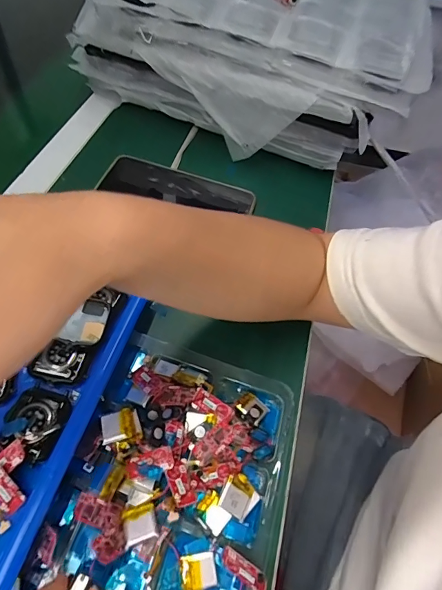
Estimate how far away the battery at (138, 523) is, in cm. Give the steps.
Edges: (151, 503), (126, 548)
True span ≈ 3.0 cm
Span in pixels = √((151 - 126)² + (548 - 503)²) = 51 px
Focal length ≈ 400 px
Distance from the camera = focal length × true span / span in pixels = 400 × 3.0 / 51 = 23.5 cm
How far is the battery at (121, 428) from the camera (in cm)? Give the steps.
Edges: (101, 427), (141, 427)
True span ≈ 2.7 cm
Span in pixels = 141 - 101 = 40 px
Distance from the camera = focal length × true span / span in pixels = 400 × 2.7 / 40 = 27.0 cm
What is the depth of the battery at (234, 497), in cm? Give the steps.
Edges: (245, 476), (223, 509)
True span ≈ 2.5 cm
Span in pixels = √((245 - 223)² + (509 - 476)²) = 40 px
Distance from the camera = focal length × true span / span in pixels = 400 × 2.5 / 40 = 25.0 cm
